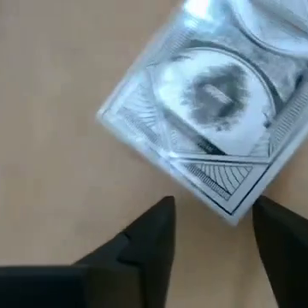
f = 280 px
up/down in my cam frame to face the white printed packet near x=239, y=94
up
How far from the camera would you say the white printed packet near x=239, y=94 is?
10.0 cm
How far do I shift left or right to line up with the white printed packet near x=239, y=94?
right 0.9 cm
